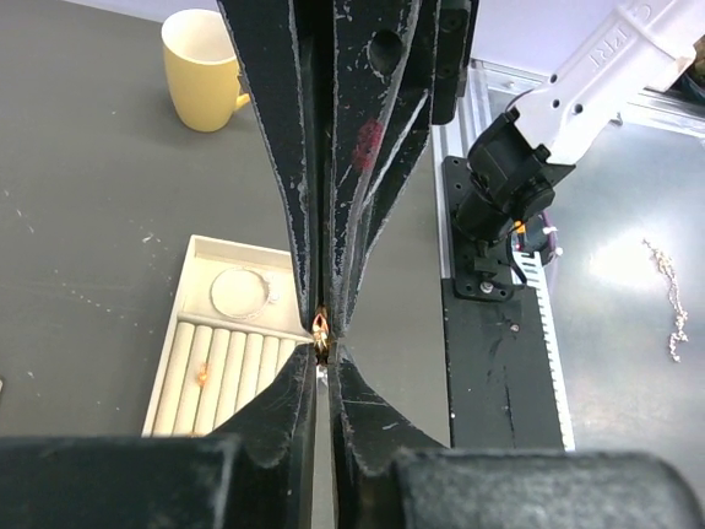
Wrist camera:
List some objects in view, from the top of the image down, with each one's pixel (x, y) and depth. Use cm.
1. yellow mug: [201, 64], 46.0 cm
2. silver chain bracelet: [663, 262], 61.6 cm
3. cream jewelry tray: [233, 325], 43.6 cm

